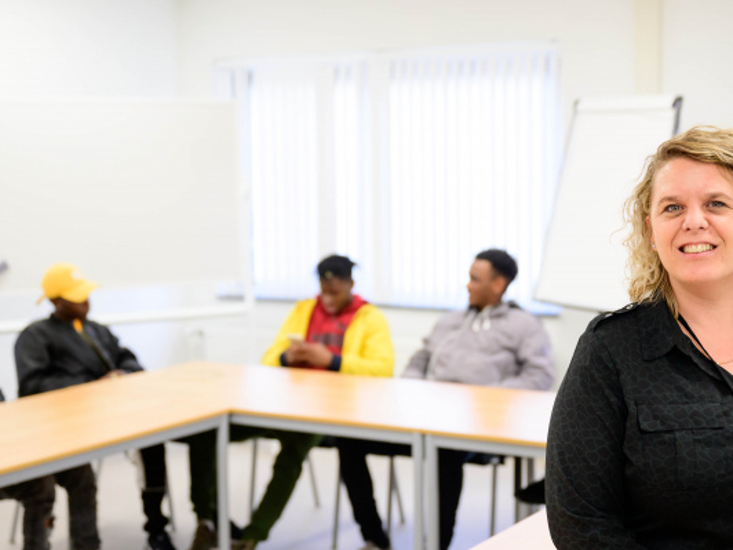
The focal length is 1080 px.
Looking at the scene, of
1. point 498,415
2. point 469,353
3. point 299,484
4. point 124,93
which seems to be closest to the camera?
point 498,415

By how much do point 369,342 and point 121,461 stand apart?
202 centimetres

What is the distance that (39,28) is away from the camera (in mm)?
5947

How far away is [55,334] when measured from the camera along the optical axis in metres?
4.54

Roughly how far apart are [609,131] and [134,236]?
2.52 metres

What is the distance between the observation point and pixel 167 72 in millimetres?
6788

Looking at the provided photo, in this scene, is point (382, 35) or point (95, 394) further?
point (382, 35)

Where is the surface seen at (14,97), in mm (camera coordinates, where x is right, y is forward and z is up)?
(-1860, 5735, 940)

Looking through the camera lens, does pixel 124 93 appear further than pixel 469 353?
Yes

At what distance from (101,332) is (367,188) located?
83.0 inches

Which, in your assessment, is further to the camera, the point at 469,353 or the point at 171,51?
the point at 171,51

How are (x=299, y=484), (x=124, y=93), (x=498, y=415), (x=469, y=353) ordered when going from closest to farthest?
(x=498, y=415) < (x=469, y=353) < (x=299, y=484) < (x=124, y=93)

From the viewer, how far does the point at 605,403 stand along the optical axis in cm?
163

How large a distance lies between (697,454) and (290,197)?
516 cm

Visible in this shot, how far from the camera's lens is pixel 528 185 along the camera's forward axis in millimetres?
5881

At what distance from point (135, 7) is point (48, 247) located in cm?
179

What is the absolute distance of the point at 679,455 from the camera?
5.21 ft

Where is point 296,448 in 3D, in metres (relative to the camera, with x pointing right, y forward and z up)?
(-0.28, 4.33, -0.69)

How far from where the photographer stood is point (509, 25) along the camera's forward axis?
228 inches

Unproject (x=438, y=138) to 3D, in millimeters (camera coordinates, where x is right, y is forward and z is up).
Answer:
(408, 6082, 769)

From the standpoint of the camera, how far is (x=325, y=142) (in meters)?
6.44

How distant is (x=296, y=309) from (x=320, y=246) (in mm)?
1634

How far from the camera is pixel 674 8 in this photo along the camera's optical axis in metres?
5.36
